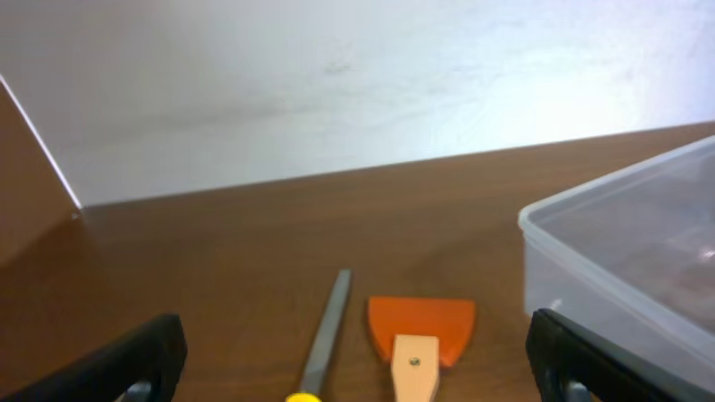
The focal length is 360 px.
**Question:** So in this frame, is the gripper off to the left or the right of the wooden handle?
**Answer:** left

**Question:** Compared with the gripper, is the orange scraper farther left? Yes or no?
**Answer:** No

